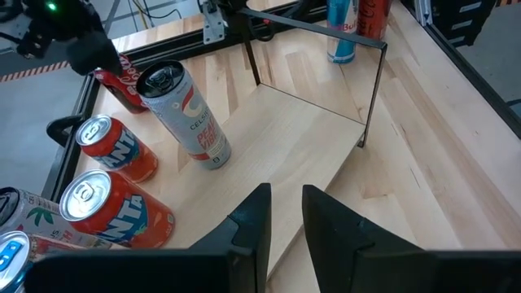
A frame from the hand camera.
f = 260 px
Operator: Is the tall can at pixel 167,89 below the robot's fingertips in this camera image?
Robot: No.
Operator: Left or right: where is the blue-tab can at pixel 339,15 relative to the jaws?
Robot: Right.
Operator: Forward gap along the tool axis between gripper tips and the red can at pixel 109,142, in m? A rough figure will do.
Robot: 0.25 m.
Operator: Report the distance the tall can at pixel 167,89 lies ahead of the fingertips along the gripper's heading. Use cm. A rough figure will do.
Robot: 18 cm.
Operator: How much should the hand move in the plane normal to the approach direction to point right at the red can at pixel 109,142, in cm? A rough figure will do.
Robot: Left 23 cm, down 6 cm.
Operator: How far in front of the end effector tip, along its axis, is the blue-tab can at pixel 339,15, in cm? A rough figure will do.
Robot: 38 cm.
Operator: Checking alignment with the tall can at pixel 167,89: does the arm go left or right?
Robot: Left.
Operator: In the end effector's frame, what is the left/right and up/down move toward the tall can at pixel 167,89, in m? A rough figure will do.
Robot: Left 0.11 m, up 0.02 m.
